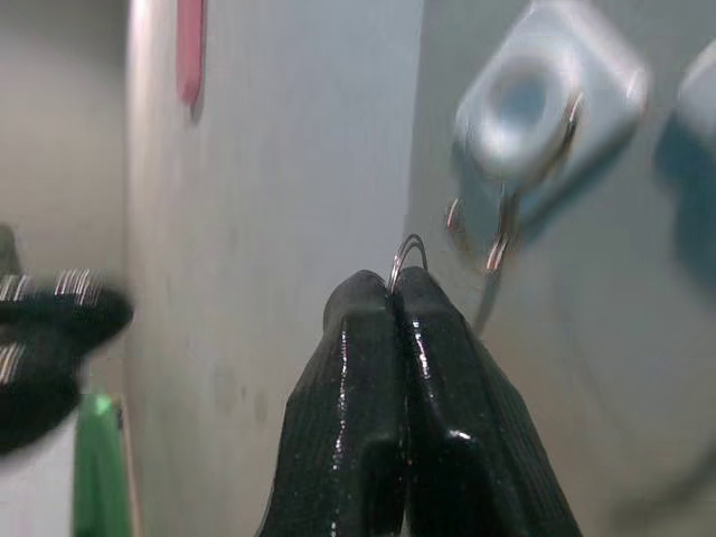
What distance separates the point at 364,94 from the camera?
19.6cm

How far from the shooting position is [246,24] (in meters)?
0.371

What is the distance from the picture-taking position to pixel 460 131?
136 mm

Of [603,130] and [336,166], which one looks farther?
[336,166]

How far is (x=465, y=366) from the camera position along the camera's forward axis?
66 millimetres

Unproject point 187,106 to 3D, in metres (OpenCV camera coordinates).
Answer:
(-0.212, -0.195, 0.562)

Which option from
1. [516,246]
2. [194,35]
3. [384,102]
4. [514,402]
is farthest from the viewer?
[194,35]

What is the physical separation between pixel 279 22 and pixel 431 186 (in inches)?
8.43

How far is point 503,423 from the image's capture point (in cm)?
6.1

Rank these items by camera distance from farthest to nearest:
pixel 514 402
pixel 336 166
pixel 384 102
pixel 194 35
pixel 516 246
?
pixel 194 35
pixel 336 166
pixel 384 102
pixel 516 246
pixel 514 402

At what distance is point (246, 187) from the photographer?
36.2 centimetres

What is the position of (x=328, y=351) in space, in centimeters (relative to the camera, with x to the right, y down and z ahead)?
(-0.5, 1.3, 6.9)

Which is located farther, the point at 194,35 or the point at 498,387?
the point at 194,35

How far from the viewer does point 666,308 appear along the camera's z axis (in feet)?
0.282

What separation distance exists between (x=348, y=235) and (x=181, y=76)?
0.478 m

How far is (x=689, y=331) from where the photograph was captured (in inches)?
3.24

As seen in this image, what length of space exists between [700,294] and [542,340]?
3.6 cm

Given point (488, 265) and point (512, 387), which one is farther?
point (488, 265)

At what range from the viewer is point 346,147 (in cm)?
21.0

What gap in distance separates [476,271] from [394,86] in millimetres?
86

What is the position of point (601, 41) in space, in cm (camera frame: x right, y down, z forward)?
(5.1, -4.6, 9.5)

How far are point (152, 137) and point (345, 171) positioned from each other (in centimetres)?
72.9

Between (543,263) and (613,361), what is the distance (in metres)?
0.027
